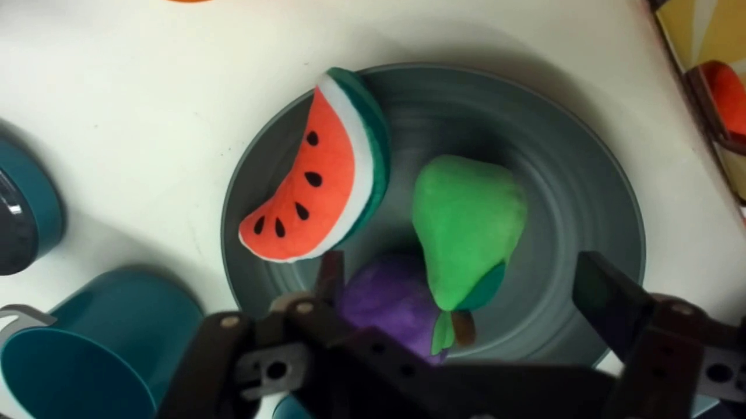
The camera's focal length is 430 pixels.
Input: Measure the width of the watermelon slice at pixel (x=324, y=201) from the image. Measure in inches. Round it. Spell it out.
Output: two inches
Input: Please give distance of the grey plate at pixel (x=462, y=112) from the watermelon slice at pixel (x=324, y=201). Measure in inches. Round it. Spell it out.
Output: three inches
